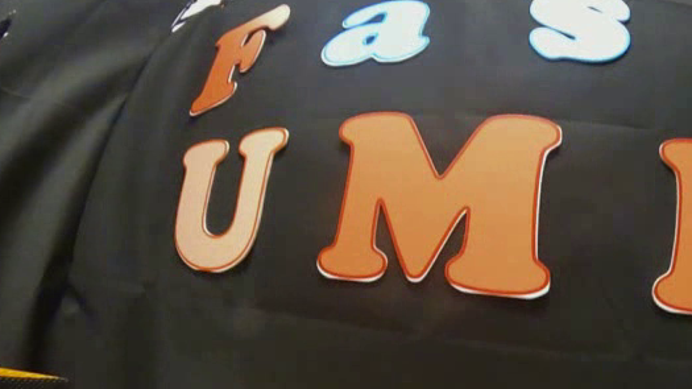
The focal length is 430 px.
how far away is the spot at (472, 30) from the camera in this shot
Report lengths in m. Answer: Roughly 0.709 m.
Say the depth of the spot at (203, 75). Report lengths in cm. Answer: It's roughly 104.4 cm from the lens.
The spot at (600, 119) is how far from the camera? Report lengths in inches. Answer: Its depth is about 21.6 in.
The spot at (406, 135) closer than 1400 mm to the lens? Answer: yep
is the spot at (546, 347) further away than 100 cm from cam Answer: nope
